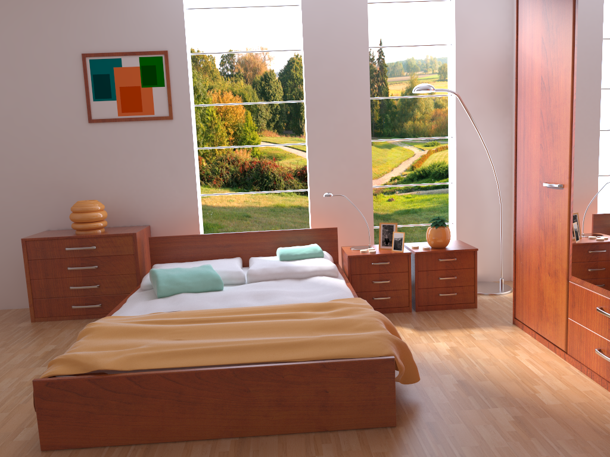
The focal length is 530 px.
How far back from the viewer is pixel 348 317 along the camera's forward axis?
2.51 metres

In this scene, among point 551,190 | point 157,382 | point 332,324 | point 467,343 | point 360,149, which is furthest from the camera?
point 360,149

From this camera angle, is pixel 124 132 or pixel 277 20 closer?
pixel 124 132

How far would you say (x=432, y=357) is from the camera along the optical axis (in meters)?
2.87

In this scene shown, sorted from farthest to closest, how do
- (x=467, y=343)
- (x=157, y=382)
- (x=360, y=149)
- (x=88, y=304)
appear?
(x=360, y=149)
(x=88, y=304)
(x=467, y=343)
(x=157, y=382)

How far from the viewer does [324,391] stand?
6.97ft

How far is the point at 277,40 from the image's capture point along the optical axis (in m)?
6.08

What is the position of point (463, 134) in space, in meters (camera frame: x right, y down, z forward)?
(1.27, -0.75, 4.24)

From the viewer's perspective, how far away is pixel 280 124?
20.4ft

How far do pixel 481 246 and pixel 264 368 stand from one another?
2824 millimetres

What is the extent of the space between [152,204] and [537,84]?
2.86 m

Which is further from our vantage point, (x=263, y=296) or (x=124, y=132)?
(x=124, y=132)

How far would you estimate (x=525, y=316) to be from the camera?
3.18m

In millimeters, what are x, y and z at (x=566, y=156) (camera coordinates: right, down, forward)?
(1304, -358, 2632)

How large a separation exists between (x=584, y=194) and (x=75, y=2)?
370 centimetres

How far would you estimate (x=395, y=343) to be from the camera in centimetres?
230

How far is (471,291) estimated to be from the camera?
12.1ft

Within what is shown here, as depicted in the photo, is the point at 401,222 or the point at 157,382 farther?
the point at 401,222

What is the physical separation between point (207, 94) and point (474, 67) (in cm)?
311

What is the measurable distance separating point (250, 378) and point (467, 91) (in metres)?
3.08

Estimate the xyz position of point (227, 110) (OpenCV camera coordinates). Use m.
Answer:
(-0.89, -1.36, 6.13)

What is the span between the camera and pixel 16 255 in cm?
418

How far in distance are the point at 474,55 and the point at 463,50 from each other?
0.10m
